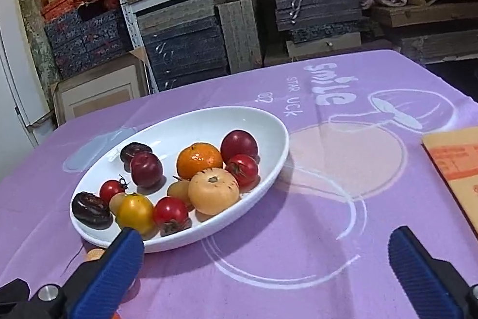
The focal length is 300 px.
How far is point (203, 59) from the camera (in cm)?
138.5
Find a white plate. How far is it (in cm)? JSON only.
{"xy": [168, 137], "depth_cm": 40.9}
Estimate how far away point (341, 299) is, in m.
0.173
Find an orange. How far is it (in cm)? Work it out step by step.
Location: (201, 157)
Edge pixels: (176, 167), (219, 151)
Size in the image = sqrt((219 - 176)^2 + (167 - 151)^2) = 46 px
Physical size: about 4.6 cm
Distance = focal length * physical size / size in the image = 300 * 4.6 / 46 = 30.0 cm
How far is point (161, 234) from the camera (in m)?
0.247
